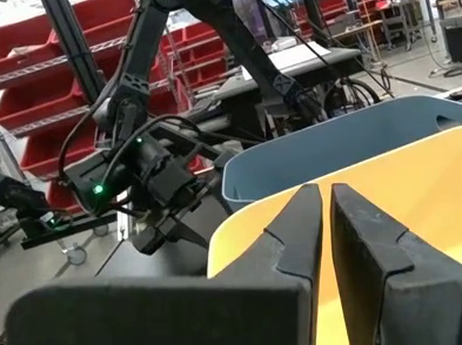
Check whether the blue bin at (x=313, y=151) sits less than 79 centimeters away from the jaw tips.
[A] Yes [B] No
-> [A]
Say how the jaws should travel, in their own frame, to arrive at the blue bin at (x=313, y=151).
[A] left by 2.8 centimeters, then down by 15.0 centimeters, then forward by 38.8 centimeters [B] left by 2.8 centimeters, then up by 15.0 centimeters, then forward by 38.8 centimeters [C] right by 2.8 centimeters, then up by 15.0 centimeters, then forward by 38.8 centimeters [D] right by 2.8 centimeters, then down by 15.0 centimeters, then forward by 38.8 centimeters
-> [D]
